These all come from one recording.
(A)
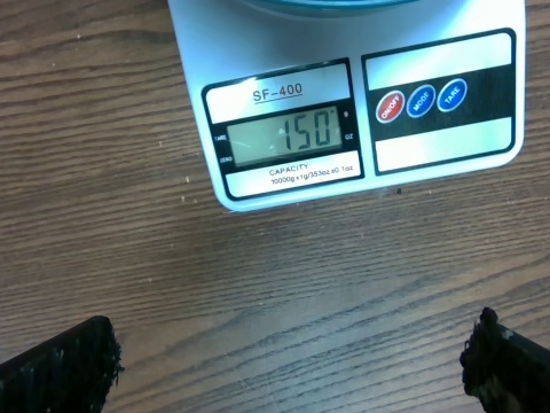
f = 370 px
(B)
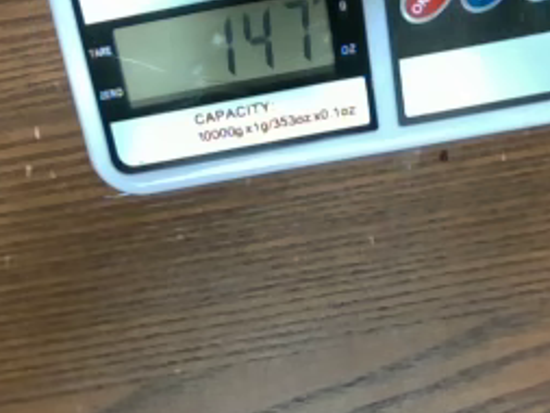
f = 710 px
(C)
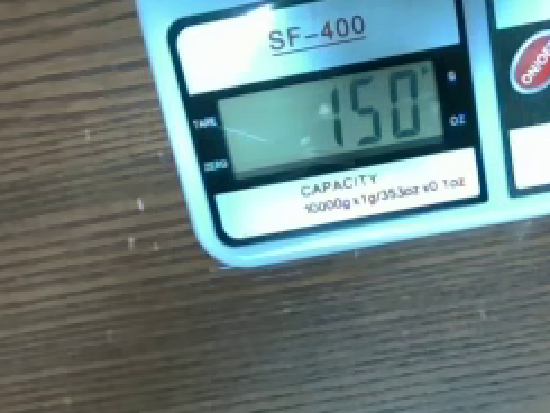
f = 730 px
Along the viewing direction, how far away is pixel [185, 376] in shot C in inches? 8.2
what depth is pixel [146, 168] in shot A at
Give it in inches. 8.0
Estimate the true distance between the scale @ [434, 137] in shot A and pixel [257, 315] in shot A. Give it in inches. 5.3
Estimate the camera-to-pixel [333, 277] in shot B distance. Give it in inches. 8.1
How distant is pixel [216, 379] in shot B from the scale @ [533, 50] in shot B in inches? 5.0
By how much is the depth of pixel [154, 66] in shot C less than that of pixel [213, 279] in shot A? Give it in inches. 1.3
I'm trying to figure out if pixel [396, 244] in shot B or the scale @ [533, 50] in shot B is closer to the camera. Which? scale @ [533, 50] in shot B
